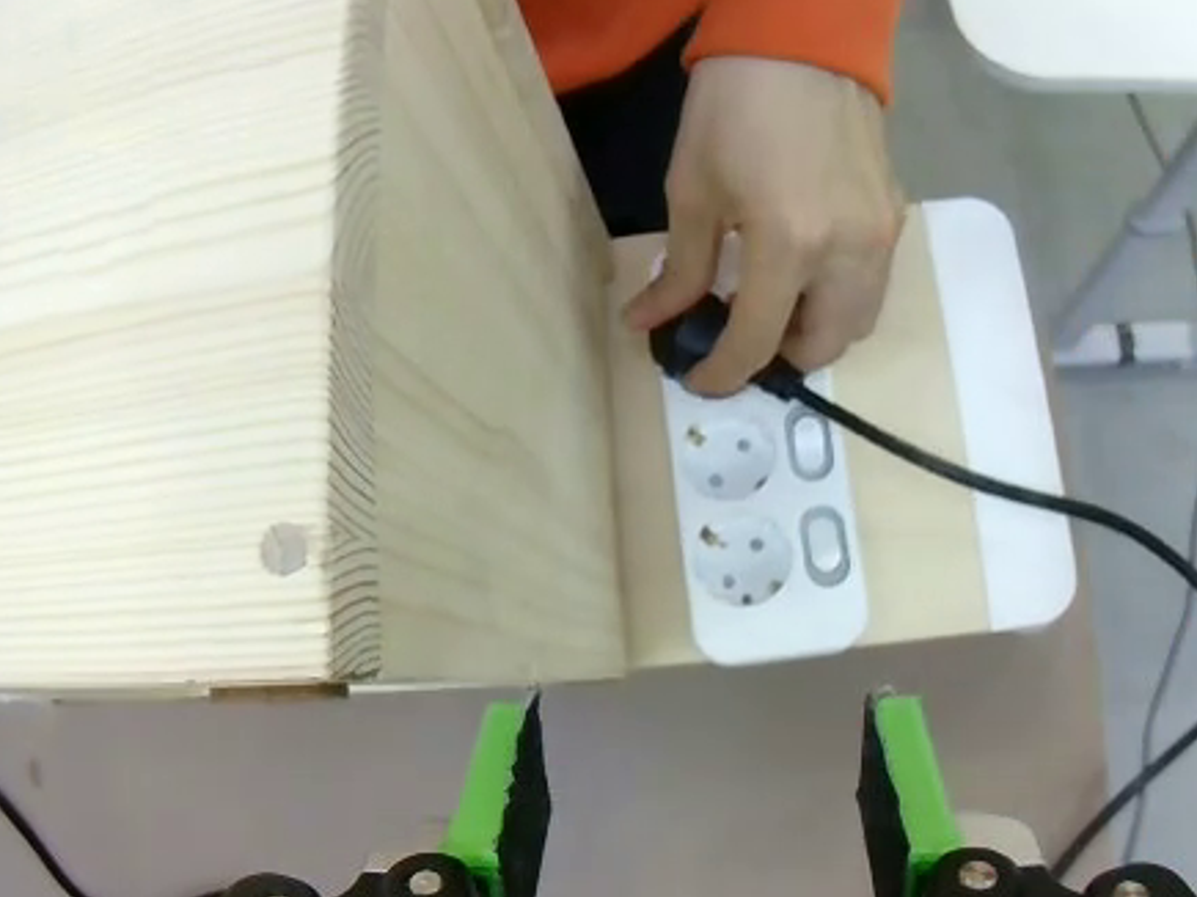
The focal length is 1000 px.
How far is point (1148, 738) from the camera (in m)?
1.270
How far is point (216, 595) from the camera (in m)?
0.141
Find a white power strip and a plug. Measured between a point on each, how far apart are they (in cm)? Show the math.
White power strip: at (763, 485), depth ≈ 39.2 cm
Plug: at (689, 334), depth ≈ 37.7 cm
Gap in the image plane ≈ 6.5 cm
Depth gap = 39.2 - 37.7 = 1.5 cm
Distance = sqrt(gap in the image plane^2 + depth gap^2) = sqrt(6.5^2 + 1.5^2) = 6.7 cm
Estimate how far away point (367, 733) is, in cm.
47.8
